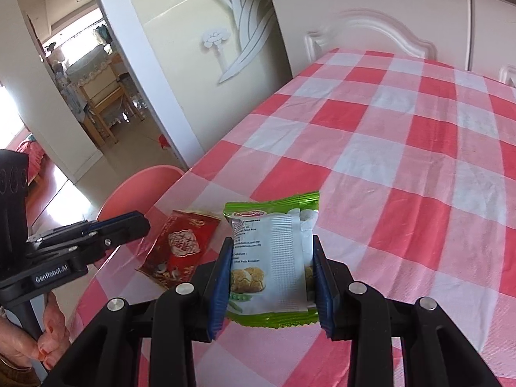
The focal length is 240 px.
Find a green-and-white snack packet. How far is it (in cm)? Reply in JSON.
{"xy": [271, 279], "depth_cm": 9.5}
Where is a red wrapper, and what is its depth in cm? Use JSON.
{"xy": [178, 249], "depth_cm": 18.8}
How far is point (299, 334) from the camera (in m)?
0.128
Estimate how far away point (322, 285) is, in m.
0.083
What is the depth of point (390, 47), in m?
0.342
